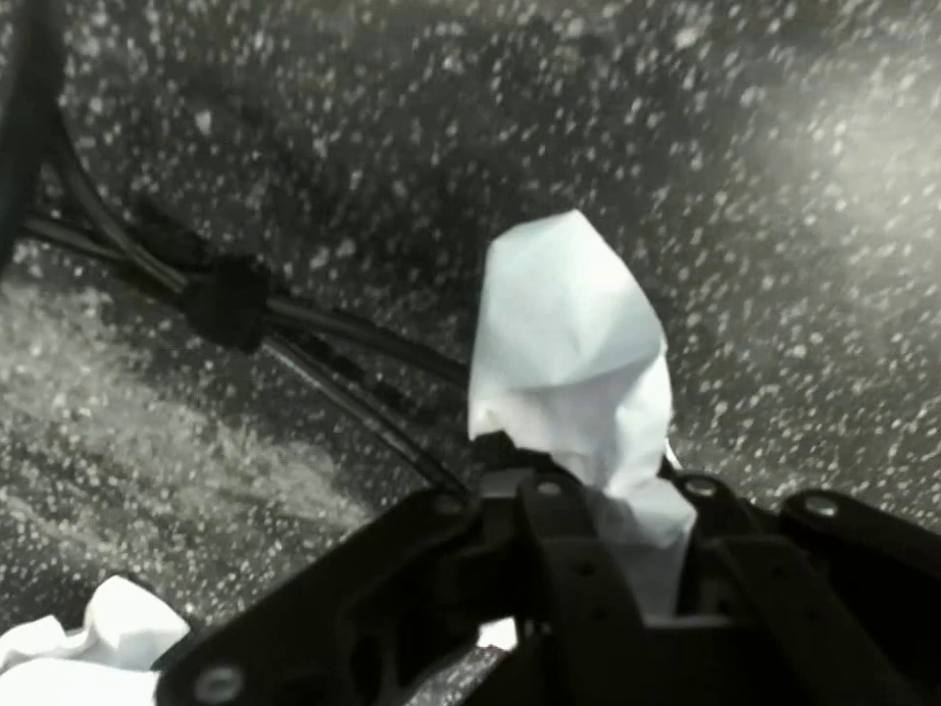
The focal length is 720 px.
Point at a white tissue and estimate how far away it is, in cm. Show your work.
Location: (570, 390)
Endpoints: (506, 433), (670, 404)
Apparent span = sqrt((670 - 506)**2 + (433 - 404)**2) = 167 px
Actual span ~ 3.1 cm
Depth = focal length * actual span / apparent span = 720 * 3.1 / 167 = 13.4 cm
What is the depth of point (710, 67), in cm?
14.3
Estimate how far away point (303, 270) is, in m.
0.167
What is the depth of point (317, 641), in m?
0.086
